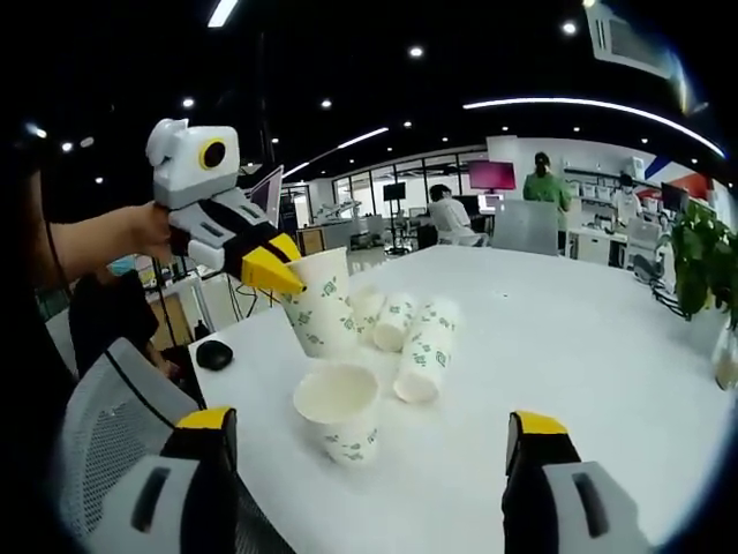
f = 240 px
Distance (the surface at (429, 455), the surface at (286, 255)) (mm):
222
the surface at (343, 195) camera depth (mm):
5292
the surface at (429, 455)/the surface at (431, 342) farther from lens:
surface at (431, 342)
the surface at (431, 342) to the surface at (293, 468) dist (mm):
208
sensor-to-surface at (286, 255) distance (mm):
179
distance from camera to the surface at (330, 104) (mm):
2746
